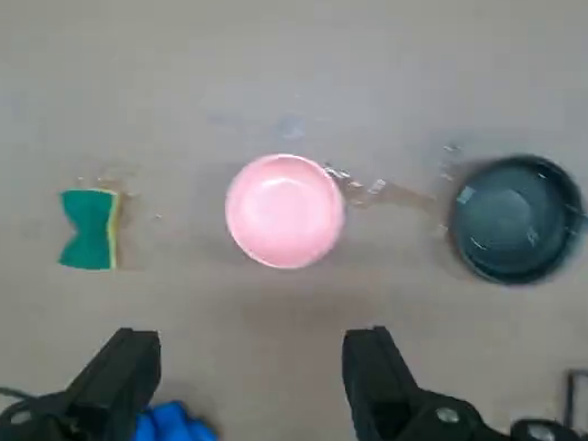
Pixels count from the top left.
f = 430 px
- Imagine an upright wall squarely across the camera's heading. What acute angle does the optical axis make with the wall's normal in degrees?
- Around 83°.
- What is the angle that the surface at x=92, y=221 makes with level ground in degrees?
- Around 1°.
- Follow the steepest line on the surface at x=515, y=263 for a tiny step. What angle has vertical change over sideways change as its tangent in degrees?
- Around 26°.
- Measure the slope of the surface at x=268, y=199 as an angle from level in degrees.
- Around 6°.
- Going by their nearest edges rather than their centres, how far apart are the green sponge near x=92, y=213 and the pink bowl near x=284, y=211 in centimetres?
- Around 14.4 cm.
